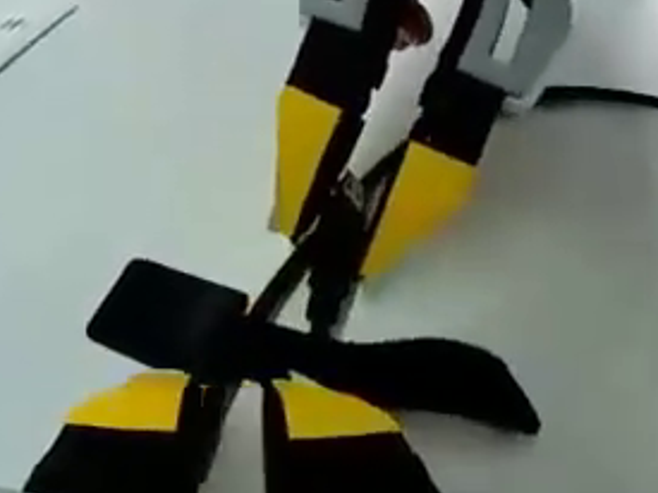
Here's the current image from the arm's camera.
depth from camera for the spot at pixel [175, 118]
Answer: approximately 21.9 cm
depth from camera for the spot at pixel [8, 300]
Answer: approximately 15.7 cm
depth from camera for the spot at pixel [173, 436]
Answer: approximately 8.5 cm
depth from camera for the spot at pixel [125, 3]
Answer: approximately 29.3 cm
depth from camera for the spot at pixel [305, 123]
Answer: approximately 14.7 cm
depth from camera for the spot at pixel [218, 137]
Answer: approximately 21.1 cm
